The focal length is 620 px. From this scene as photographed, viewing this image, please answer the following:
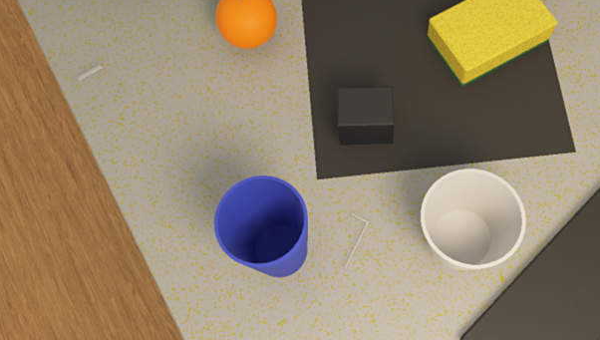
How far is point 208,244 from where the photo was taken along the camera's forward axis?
63.6 cm

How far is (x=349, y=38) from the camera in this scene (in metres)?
0.699

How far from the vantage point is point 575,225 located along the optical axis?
1.930 feet

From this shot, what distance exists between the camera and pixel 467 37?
25.27 inches

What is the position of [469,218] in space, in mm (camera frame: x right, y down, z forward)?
(168, 48, 610)

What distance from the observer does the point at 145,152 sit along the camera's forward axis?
680 millimetres

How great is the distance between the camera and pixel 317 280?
2.005ft

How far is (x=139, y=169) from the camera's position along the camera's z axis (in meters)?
0.674

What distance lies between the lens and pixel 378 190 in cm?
63.5

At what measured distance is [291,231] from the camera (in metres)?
0.627

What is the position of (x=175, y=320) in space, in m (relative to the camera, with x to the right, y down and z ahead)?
(-0.122, 0.148, 0.614)
